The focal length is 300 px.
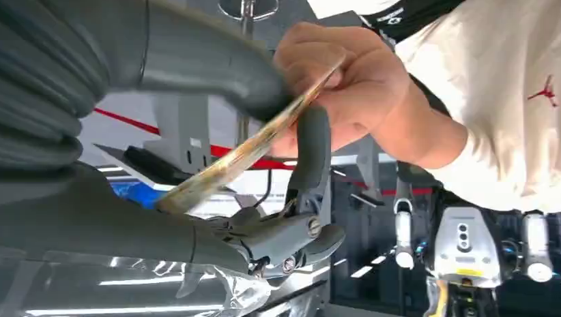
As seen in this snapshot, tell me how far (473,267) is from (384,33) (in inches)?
49.29

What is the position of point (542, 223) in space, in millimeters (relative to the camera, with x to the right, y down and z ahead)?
(1240, 311, 1372)

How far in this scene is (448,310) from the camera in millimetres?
1524

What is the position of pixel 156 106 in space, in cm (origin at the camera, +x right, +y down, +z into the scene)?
(-45.4, -19.3, 108.5)

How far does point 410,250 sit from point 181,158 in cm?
131.7

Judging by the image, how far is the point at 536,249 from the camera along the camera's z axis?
1356 mm

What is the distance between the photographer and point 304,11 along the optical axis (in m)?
1.661

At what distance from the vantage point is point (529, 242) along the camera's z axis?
1376mm

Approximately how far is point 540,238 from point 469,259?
1.065 feet

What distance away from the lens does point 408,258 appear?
160.4 cm

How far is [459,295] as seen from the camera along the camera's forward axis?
1.496m

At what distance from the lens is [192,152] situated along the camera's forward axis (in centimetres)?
109.7

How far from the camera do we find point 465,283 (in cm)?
143.4

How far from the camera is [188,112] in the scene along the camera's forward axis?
1094 millimetres

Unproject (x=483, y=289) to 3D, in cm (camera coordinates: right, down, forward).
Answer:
(102.0, 65.9, 145.2)
